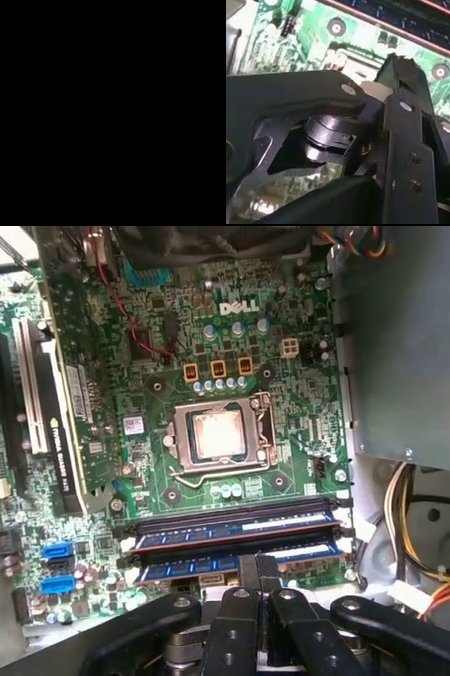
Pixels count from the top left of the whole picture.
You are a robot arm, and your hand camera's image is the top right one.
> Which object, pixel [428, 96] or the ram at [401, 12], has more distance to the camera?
The farther one is the ram at [401, 12].
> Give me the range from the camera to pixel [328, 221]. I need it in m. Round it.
0.07m from the camera.
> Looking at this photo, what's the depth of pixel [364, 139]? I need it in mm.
The camera is 113mm from pixel [364, 139].
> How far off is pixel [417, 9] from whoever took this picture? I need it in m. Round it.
The depth is 0.23m.
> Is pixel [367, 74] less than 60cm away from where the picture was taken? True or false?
true
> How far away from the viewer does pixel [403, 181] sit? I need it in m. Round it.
Close to 0.08m.
